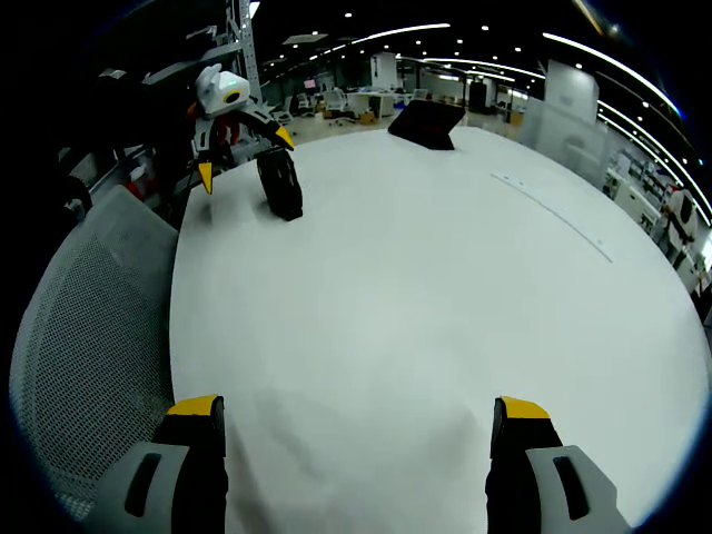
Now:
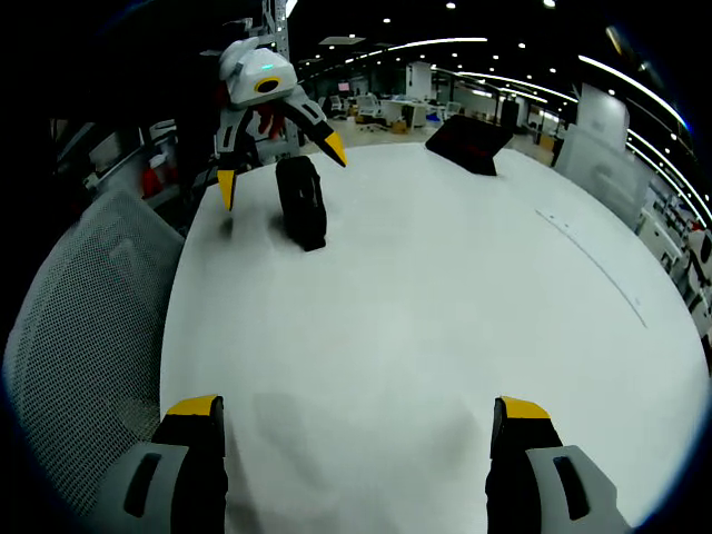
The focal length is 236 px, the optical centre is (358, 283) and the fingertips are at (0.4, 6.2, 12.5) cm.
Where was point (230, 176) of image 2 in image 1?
[209, 168]
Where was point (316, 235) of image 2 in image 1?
[294, 206]
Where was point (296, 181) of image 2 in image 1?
[275, 165]
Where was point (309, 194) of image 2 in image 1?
[286, 174]
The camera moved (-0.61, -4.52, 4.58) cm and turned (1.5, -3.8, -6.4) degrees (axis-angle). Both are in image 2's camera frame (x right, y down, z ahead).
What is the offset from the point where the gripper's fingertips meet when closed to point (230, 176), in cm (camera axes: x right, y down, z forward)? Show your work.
Same point in image 1: (209, 168)
Lens distortion: too large to triangulate
Estimated depth ≈ 22.0 cm
Right of the camera ≈ -14.5 cm
Down from the camera ≈ -12.2 cm
Offset = (right, down, depth) − fingertips = (-14.5, -12.2, 22.0) − (0.4, 6.2, 12.5) = (-14.9, -18.4, 9.5) cm
Would closing now pinch that exact spot? no
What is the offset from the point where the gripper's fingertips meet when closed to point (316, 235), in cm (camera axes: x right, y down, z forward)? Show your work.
Same point in image 1: (294, 206)
Lens distortion: too large to triangulate
Estimated depth ≈ 24.9 cm
Right of the camera ≈ -4.5 cm
Down from the camera ≈ -5.2 cm
Offset = (right, down, depth) − fingertips = (-4.5, -5.2, 24.9) − (0.4, 6.2, 12.5) = (-4.9, -11.4, 12.4) cm
Would closing now pinch that exact spot? no
